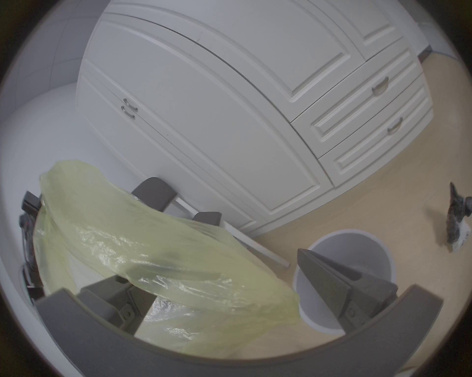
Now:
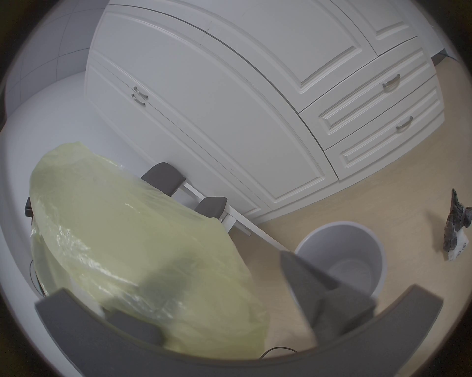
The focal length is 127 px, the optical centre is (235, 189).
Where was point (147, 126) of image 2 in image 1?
[137, 140]
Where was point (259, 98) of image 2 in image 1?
[250, 109]
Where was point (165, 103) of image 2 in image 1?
[155, 116]
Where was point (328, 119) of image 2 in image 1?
[320, 127]
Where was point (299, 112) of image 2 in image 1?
[291, 121]
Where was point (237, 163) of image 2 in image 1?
[230, 175]
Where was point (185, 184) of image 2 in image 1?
[177, 199]
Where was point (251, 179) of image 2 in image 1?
[245, 192]
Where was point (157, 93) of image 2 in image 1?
[147, 106]
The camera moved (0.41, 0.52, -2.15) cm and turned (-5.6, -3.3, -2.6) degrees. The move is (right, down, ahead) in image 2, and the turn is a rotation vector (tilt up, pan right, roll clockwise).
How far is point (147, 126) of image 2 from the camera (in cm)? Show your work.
In image 1: (137, 140)
Lens distortion: too large to triangulate
Depth by eye ≈ 56.2 cm
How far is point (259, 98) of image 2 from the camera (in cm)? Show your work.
In image 1: (250, 109)
Lens distortion: too large to triangulate
Depth by eye ≈ 38.2 cm
